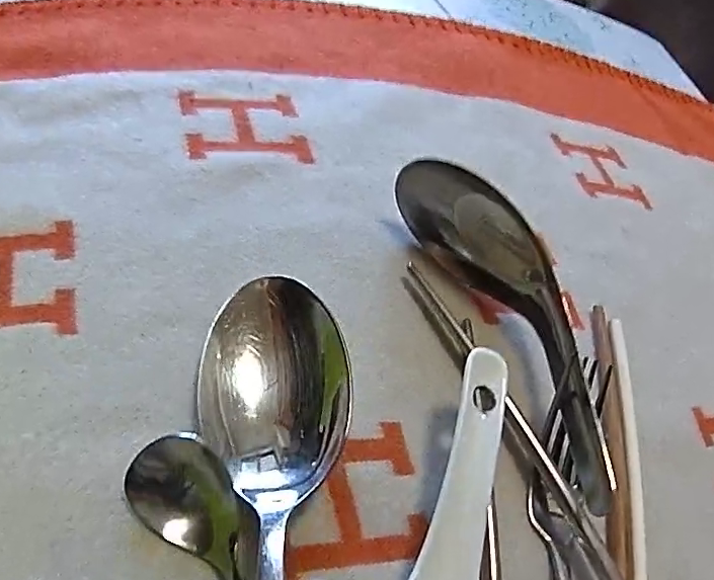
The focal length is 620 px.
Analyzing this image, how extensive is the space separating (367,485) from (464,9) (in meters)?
0.326

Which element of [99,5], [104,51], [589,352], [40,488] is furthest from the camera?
[99,5]

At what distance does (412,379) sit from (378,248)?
50 mm

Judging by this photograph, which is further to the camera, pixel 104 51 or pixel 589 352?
pixel 104 51

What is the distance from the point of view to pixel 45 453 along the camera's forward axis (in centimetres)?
14.2

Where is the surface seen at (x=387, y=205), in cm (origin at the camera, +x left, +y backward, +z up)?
(-1.2, -23.0, 3.1)

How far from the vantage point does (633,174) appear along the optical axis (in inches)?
12.05

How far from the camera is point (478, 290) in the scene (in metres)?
0.214

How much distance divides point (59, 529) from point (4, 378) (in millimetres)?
47

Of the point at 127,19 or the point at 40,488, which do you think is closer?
the point at 40,488

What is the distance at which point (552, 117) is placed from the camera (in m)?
0.310

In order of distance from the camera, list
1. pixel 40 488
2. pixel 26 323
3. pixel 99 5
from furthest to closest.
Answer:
pixel 99 5
pixel 26 323
pixel 40 488

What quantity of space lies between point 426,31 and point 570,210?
0.132 meters

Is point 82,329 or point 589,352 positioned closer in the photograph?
point 82,329

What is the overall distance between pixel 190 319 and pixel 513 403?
100mm

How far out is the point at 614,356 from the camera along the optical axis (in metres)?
0.217

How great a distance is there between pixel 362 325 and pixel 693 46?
32.27 inches

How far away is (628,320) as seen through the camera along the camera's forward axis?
237 millimetres

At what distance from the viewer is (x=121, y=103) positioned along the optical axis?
0.749 feet

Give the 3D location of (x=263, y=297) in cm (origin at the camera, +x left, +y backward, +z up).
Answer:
(2.5, -17.1, -0.2)

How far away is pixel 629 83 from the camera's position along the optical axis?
38.0 centimetres

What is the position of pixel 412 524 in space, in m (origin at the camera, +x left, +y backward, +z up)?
(-0.016, -0.161, -0.063)

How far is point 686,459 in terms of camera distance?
0.207m
